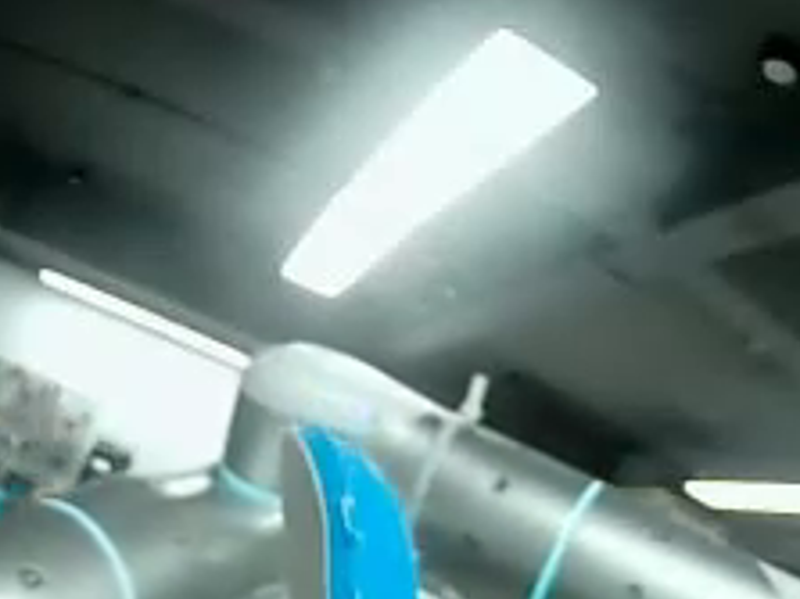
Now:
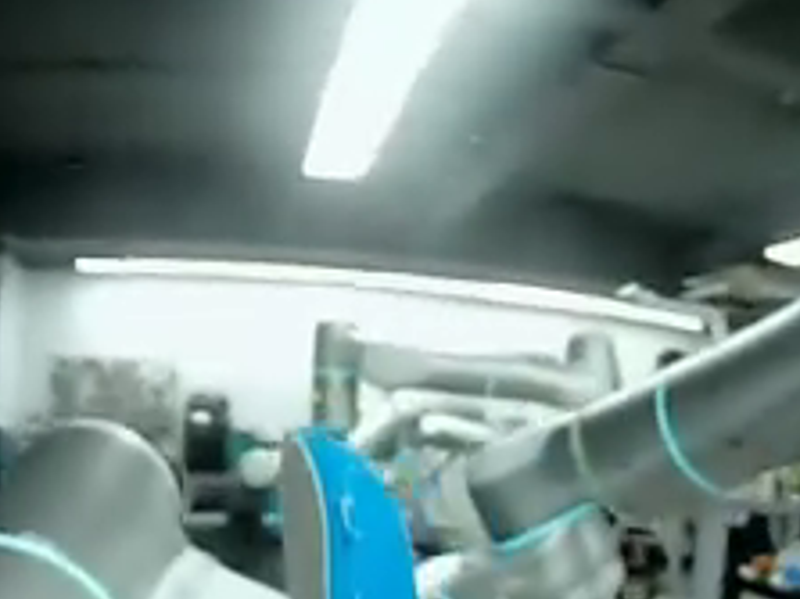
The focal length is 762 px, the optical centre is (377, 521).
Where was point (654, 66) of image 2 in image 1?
[642, 280]
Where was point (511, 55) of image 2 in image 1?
[514, 229]
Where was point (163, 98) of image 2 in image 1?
[182, 149]
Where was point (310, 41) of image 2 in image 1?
[336, 149]
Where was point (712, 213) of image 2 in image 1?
[648, 432]
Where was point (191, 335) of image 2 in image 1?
[121, 383]
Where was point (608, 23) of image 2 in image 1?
[615, 229]
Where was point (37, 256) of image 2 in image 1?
[10, 250]
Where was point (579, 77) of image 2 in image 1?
[568, 269]
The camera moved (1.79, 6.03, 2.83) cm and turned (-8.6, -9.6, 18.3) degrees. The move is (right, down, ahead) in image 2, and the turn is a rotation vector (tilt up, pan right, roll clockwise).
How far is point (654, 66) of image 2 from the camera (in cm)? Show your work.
In image 1: (642, 280)
Lens distortion: too large to triangulate
Depth by eye ≈ 286.2 cm
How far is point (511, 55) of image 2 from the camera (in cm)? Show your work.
In image 1: (514, 229)
Lens distortion: too large to triangulate
Depth by eye ≈ 293.2 cm
